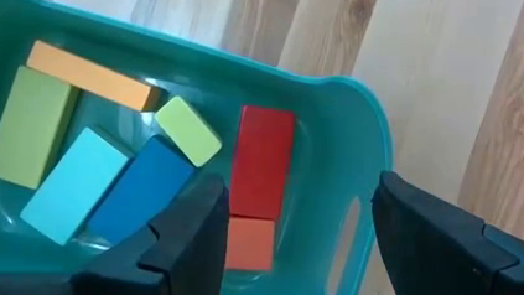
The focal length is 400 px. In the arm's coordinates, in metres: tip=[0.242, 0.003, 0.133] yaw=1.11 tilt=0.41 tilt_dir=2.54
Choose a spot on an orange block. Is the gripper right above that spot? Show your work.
Orange block: pixel (252, 232)
Going straight down, the gripper lands at: (269, 171)
Gap right in the image ≈ -0.009 m
Gap up in the image ≈ -0.033 m
Image right, in the arm's axes = (cos(yaw), sin(yaw)) = (cos(1.11), sin(1.11)) = (0.445, 0.896)
Image up, in the arm's axes = (-sin(yaw), cos(yaw)) = (-0.896, 0.445)
Move = gap right × image right + gap up × image up = -0.009 × (0.445, 0.896) + (-0.033) × (-0.896, 0.445) = (0.026, -0.023) m
Target = tip + move = (0.242, 0.003) + (0.026, -0.023) = (0.268, -0.020) m
Distance to move = √(0.026² + (-0.023)²) = 0.035 m
Lined up (within 0.02 m)? 0.035 ≥ 0.02, so no
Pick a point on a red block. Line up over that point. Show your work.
Red block: pixel (265, 136)
Going straight down, the gripper lands at: (269, 171)
Gap right in the image ≈ -0.002 m
Gap up in the image ≈ 0.019 m
Image right, in the arm's axes = (cos(yaw), sin(yaw)) = (cos(1.11), sin(1.11)) = (0.445, 0.896)
Image up, in the arm's axes = (-sin(yaw), cos(yaw)) = (-0.896, 0.445)
Move = gap right × image right + gap up × image up = -0.002 × (0.445, 0.896) + 0.019 × (-0.896, 0.445) = (-0.018, 0.007) m
Target = tip + move = (0.242, 0.003) + (-0.018, 0.007) = (0.224, 0.010) m
Distance to move = √((-0.018)² + 0.007²) = 0.019 m
Lined up before the move (within 0.02 m)? 0.019 < 0.02, so yes
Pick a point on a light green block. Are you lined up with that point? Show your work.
Light green block: pixel (37, 113)
Going straight down, the gripper lands at: (269, 171)
Gap right in the image ≈ -0.122 m
Gap up in the image ≈ 0.031 m
Image right, in the arm's axes = (cos(yaw), sin(yaw)) = (cos(1.11), sin(1.11)) = (0.445, 0.896)
Image up, in the arm's axes = (-sin(yaw), cos(yaw)) = (-0.896, 0.445)
Move = gap right × image right + gap up × image up = -0.122 × (0.445, 0.896) + 0.031 × (-0.896, 0.445) = (-0.082, -0.096) m
Target = tip + move = (0.242, 0.003) + (-0.082, -0.096) = (0.160, -0.093) m
Distance to move = √((-0.082)² + (-0.096)²) = 0.126 m
Lined up (within 0.02 m)? 0.126 ≥ 0.02, so no
